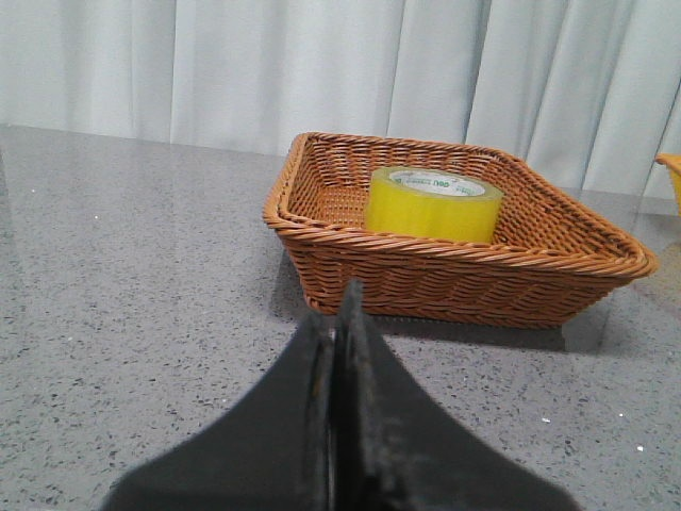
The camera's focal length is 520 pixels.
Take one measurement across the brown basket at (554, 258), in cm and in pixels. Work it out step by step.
True size ≈ 23.9 cm
Edge pixels: (263, 218), (644, 247)
Apparent size = sqrt((644 - 263)^2 + (247 - 218)^2) = 382 px
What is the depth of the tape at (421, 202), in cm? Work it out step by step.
True size ≈ 10.5 cm
Edge pixels: (370, 196), (498, 212)
Apparent size = sqrt((498 - 370)^2 + (212 - 196)^2) = 129 px
Depth = focal length * true size / apparent size = 520 * 10.5 / 129 = 42.3 cm
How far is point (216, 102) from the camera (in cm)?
75.9
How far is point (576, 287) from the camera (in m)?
0.316
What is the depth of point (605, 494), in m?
0.222
